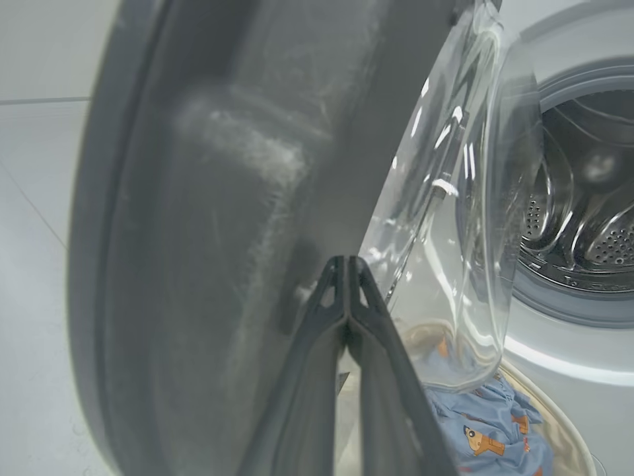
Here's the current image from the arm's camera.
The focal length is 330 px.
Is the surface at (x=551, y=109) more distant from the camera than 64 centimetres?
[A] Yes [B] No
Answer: B
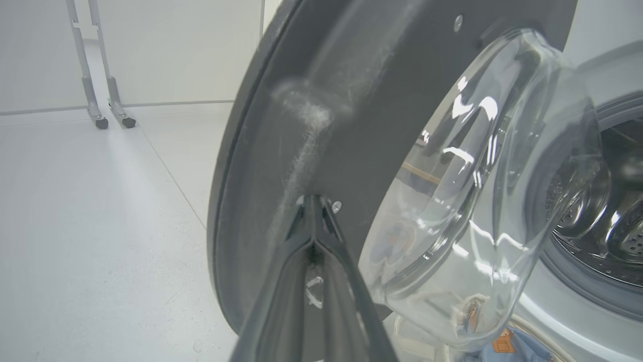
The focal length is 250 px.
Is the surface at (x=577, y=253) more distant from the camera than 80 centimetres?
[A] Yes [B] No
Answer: B
